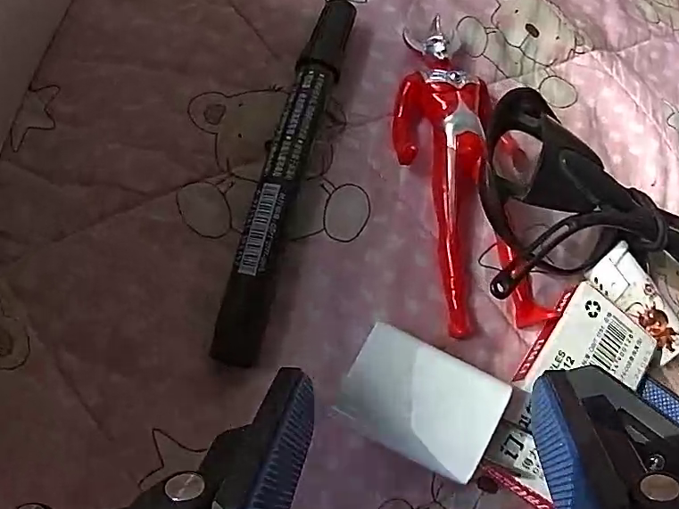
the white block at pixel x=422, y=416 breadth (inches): 1.2
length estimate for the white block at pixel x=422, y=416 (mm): 42
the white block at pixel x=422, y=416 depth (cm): 13.8
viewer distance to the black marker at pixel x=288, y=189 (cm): 15.8
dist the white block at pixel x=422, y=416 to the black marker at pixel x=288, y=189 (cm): 7.5
